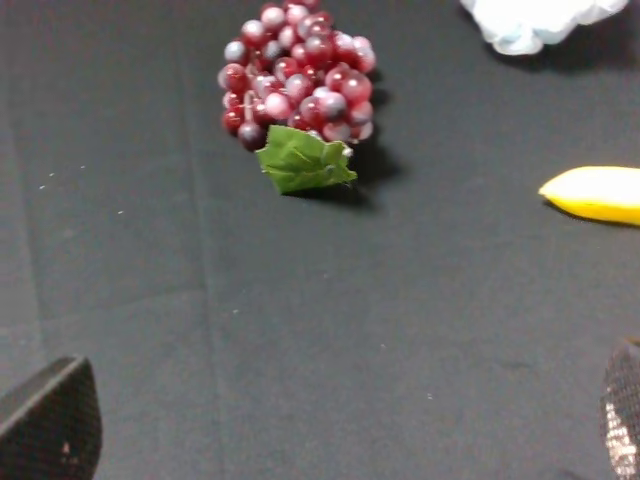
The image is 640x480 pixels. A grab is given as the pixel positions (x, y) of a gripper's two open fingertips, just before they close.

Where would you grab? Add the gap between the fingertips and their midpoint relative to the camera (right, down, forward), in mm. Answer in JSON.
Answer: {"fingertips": [[259, 138], [349, 189]], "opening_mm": 74, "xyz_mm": [-15, -53, 403]}

